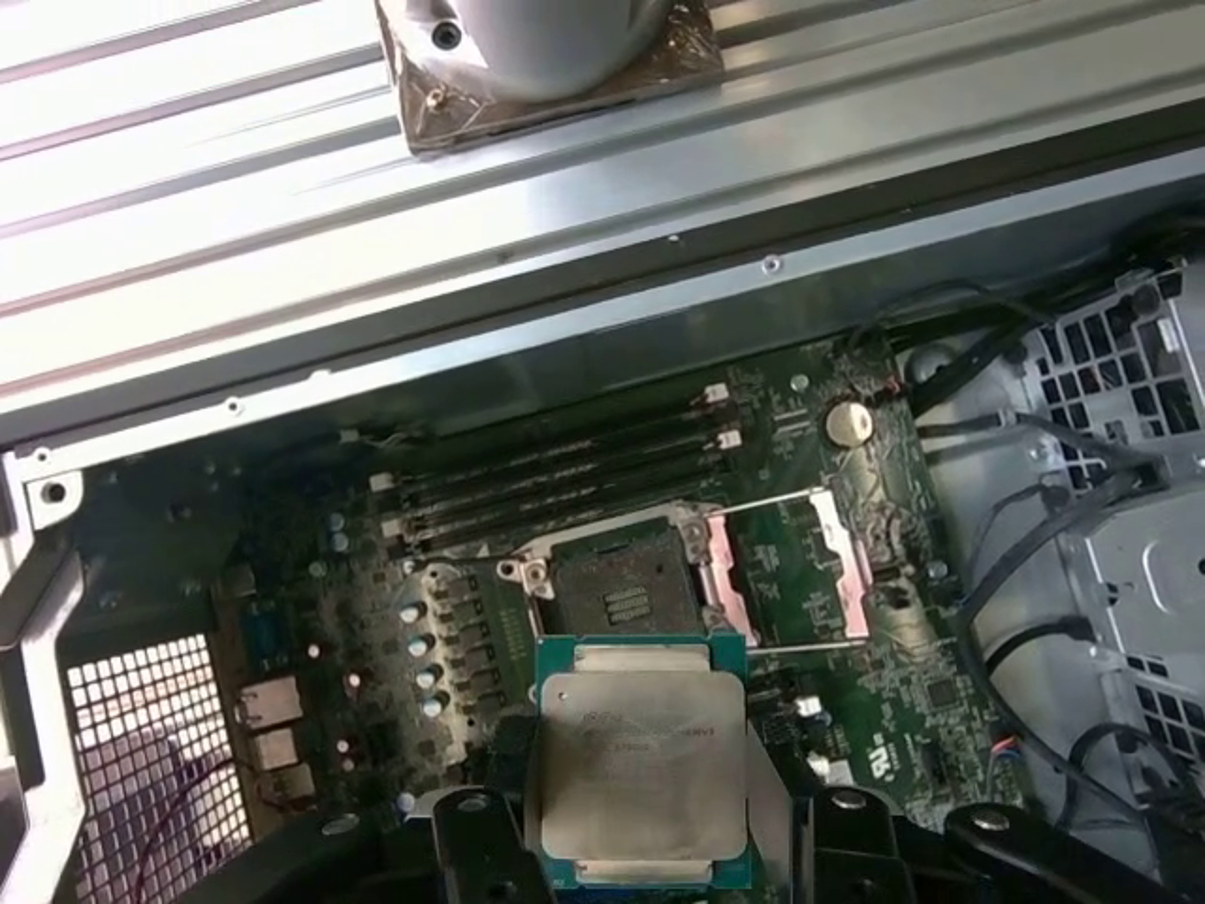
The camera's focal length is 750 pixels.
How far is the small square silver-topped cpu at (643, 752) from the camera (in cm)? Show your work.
Physical span ≈ 3.9 cm
Endpoints: (643, 671), (643, 861)
Span in pixels = 861 − 671 = 190 px
Distance = focal length × physical span ÷ span in pixels = 750 × 3.9 ÷ 190 = 15.4 cm
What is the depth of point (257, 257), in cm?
36.4
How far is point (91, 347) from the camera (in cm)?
36.1
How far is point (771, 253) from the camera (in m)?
0.185
